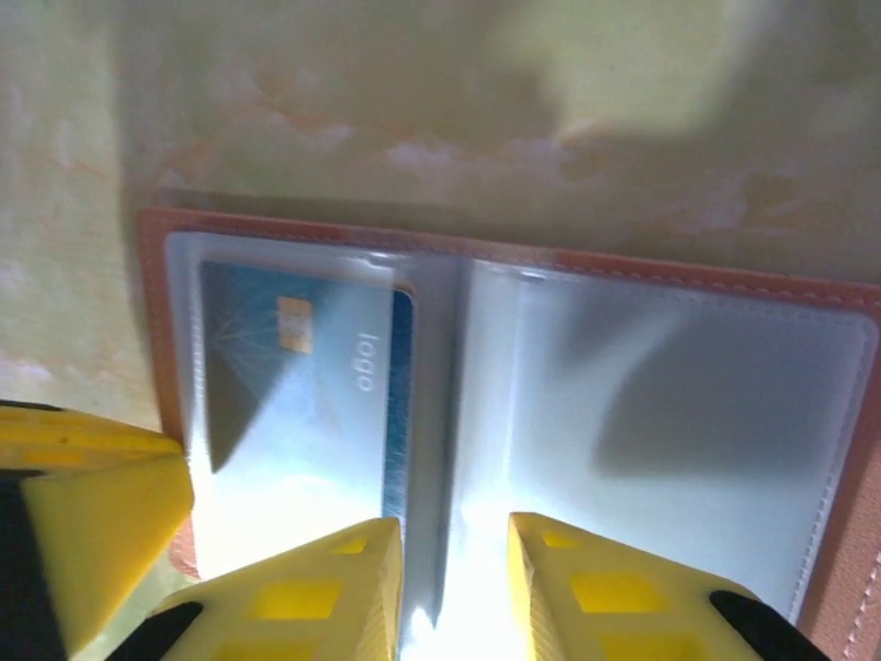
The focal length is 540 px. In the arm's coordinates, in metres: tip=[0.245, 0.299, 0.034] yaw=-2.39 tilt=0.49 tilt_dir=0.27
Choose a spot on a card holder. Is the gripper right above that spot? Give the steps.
Card holder: at (675, 409)
Going straight down, the gripper lands at: (486, 499)
Error right in the image ≈ 0.033 m
Error up in the image ≈ 0.022 m
Image right, in the arm's axes = (cos(yaw), sin(yaw)) = (cos(-2.39), sin(-2.39)) = (-0.731, -0.683)
Image up, in the arm's axes = (-sin(yaw), cos(yaw)) = (0.683, -0.731)
Move = error right · image right + error up · image up = 0.033 · (-0.731, -0.683) + 0.022 · (0.683, -0.731) = (-0.009, -0.039) m
Target = tip + move = (0.245, 0.299) + (-0.009, -0.039) = (0.236, 0.260) m
Length of the move = √((-0.009)² + (-0.039)²) = 0.040 m
Lined up (within 0.02 m)? 0.040 ≥ 0.02, so no
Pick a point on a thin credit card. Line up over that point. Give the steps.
Thin credit card: at (307, 354)
Going straight down, the gripper lands at: (486, 499)
Error right in the image ≈ -0.036 m
Error up in the image ≈ 0.028 m
Image right, in the arm's axes = (cos(yaw), sin(yaw)) = (cos(-2.39), sin(-2.39)) = (-0.731, -0.683)
Image up, in the arm's axes = (-sin(yaw), cos(yaw)) = (0.683, -0.731)
Move = error right · image right + error up · image up = -0.036 · (-0.731, -0.683) + 0.028 · (0.683, -0.731) = (0.045, 0.004) m
Target = tip + move = (0.245, 0.299) + (0.045, 0.004) = (0.290, 0.303) m
Length of the move = √(0.045² + 0.004²) = 0.045 m
Lined up to begin with (within 0.02 m)? 0.045 ≥ 0.02, so no
